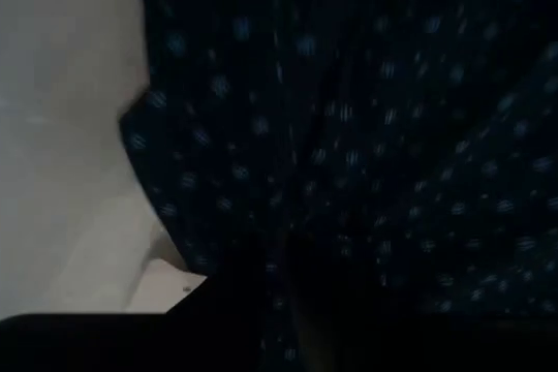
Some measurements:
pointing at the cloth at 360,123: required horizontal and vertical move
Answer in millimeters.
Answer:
Right by 34 millimeters; up by 34 millimeters.
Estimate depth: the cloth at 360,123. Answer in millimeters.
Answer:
136 millimeters.
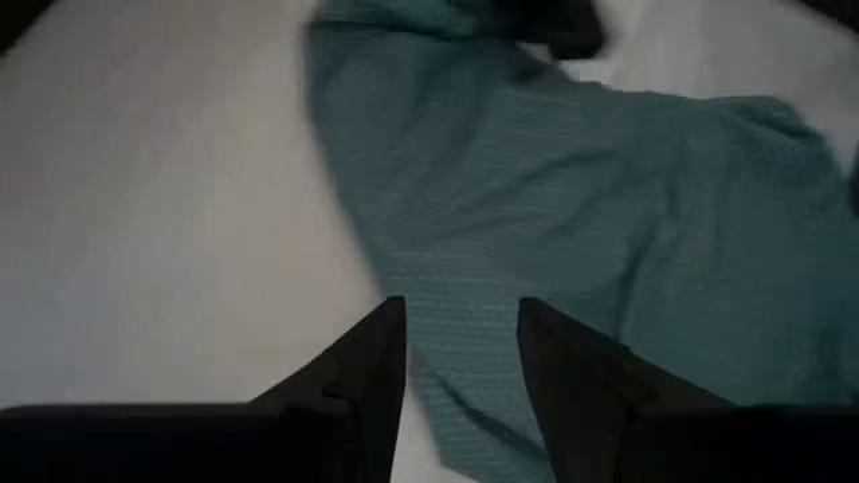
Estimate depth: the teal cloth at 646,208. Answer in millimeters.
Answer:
399 millimeters.
